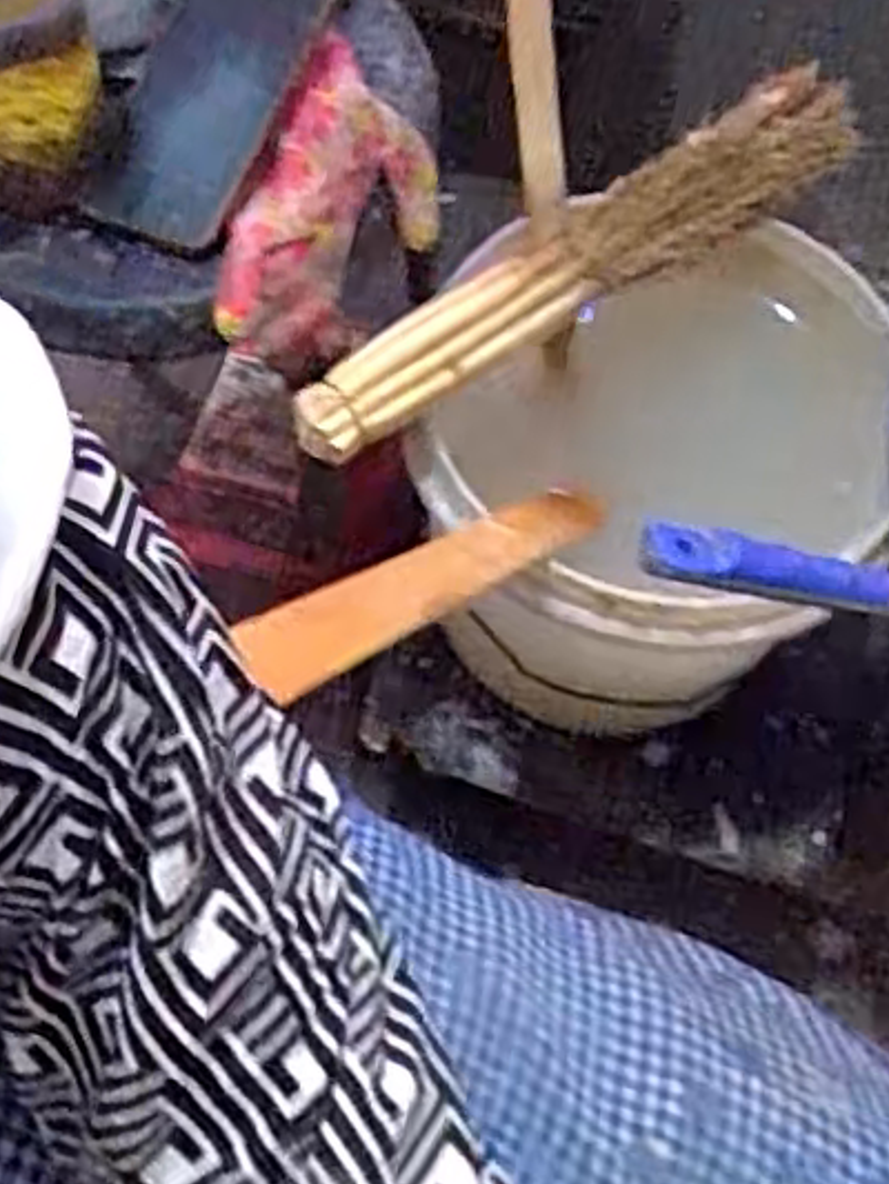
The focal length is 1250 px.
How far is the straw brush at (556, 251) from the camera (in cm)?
63.8
